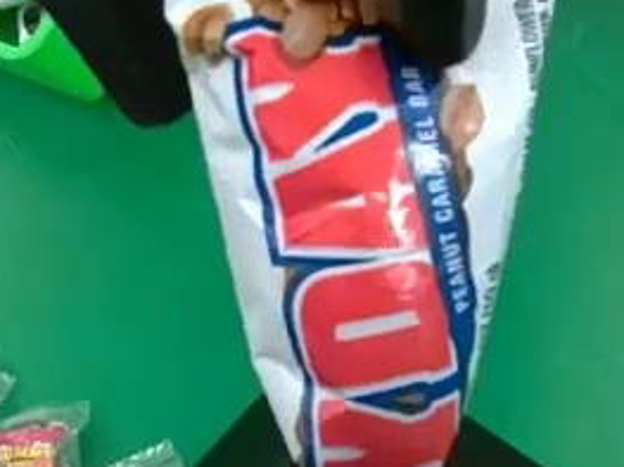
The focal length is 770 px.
checking depth order, the spot at (207, 276) or the spot at (307, 157) nearer the camera?
Answer: Of the spot at (207, 276) and the spot at (307, 157), nearest the camera position is the spot at (307, 157).
Give me the depth of the spot at (190, 408). Report lengths in inches.
Answer: The camera's distance to the spot at (190, 408) comes out to 9.5 inches.
What's the camera's distance to the spot at (599, 439) (inches)?
Answer: Seen from the camera, the spot at (599, 439) lies at a depth of 8.6 inches.
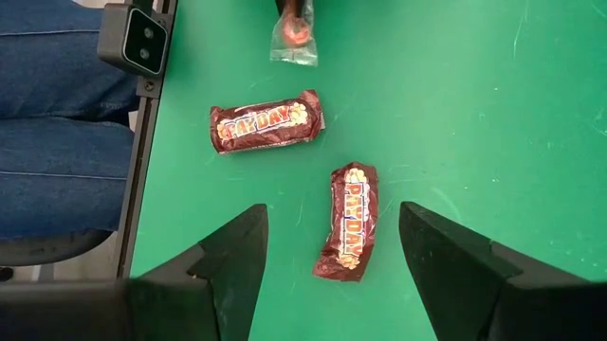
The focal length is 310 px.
Give me the depth of the spot at (174, 165). Report lengths in inches.
Answer: The camera's distance to the spot at (174, 165) comes out to 11.2 inches.
What's the camera's distance to the spot at (164, 120) (inches)?
Answer: Seen from the camera, the spot at (164, 120) lies at a depth of 11.3 inches.
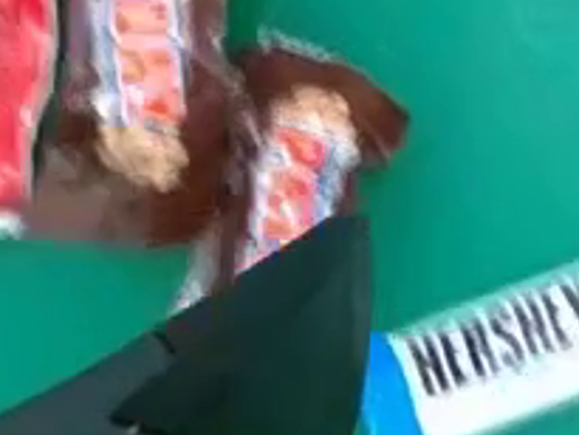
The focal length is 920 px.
Give me the depth of the spot at (283, 40). Report lengths in inches.
Answer: The camera's distance to the spot at (283, 40) comes out to 8.9 inches.
What's the camera's distance to the spot at (190, 207) (inches)?
Answer: Seen from the camera, the spot at (190, 207) lies at a depth of 8.4 inches.
